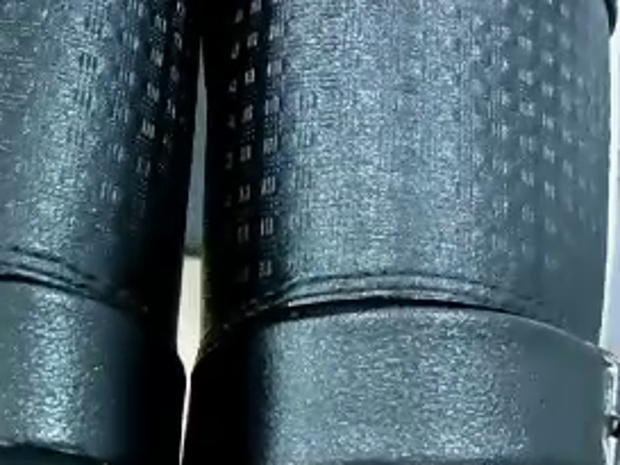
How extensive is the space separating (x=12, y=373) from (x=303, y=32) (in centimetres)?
6.3

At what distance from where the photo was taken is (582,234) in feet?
0.400

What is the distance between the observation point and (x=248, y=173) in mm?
120

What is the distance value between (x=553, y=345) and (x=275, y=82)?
0.054 meters

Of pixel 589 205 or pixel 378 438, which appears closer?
pixel 378 438

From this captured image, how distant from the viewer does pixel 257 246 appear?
11.5 cm

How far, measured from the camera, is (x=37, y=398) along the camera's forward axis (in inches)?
3.73

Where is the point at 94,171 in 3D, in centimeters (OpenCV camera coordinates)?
(-2.9, -0.9, 11.0)

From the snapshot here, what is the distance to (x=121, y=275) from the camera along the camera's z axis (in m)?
0.110

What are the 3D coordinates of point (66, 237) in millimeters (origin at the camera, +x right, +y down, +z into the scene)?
(-32, 0, 106)

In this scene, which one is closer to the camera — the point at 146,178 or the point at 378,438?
the point at 378,438

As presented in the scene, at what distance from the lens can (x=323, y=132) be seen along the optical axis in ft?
0.376

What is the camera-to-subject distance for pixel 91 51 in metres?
0.112

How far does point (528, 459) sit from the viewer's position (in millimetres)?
99

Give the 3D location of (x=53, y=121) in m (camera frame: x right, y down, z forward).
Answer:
(-0.034, -0.016, 0.108)

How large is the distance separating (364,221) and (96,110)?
40 mm

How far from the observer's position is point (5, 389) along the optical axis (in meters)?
0.093

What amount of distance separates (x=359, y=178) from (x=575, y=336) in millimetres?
37

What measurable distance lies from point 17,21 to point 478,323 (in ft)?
0.242
